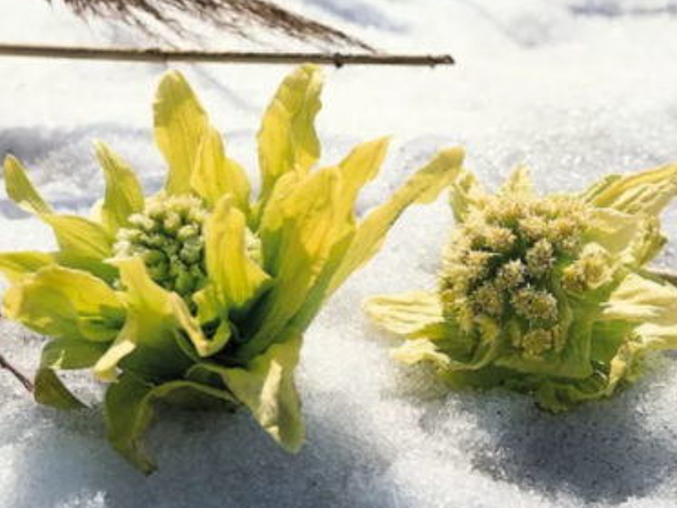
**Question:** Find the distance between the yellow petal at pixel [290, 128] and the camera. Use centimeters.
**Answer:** 46.4 centimeters, roughly.

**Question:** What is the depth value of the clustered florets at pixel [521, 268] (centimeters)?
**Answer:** Its depth is about 46.7 centimeters.

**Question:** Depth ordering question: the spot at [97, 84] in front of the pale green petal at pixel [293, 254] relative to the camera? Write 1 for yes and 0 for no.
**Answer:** 0

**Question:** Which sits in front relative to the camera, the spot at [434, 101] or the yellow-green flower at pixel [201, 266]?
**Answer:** I'd say the yellow-green flower at pixel [201, 266].

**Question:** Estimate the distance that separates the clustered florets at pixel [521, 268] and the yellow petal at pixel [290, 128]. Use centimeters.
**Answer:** Roughly 6.2 centimeters in a straight line.

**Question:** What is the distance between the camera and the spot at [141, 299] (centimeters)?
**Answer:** I'd say 43.8 centimeters.

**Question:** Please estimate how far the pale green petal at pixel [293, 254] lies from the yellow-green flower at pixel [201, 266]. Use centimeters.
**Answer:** Estimated: 2.1 centimeters.

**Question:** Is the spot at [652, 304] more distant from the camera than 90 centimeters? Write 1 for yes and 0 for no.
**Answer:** 0

